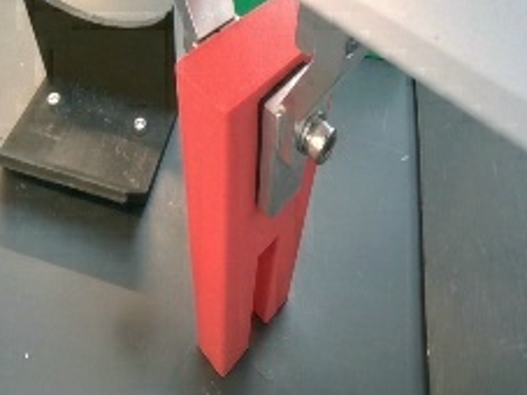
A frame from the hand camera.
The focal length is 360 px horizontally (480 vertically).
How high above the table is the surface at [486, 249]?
3.8 cm
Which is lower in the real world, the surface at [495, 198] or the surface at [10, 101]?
the surface at [10, 101]
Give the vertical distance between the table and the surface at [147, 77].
2.9 cm
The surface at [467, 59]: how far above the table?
18.6 cm
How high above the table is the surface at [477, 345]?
2.9 cm
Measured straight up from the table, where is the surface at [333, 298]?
0.0 cm
